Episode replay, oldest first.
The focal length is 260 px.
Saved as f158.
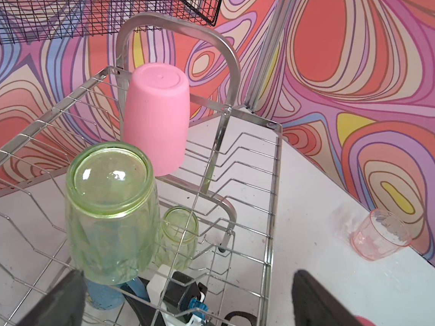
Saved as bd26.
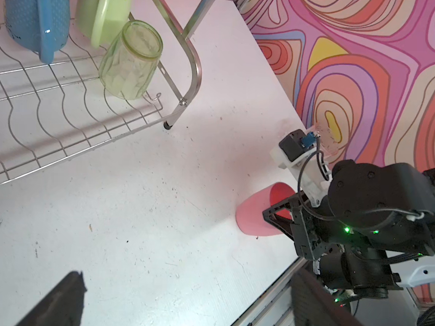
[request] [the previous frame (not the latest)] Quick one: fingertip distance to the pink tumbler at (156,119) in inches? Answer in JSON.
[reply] {"answer_in": 7.1}
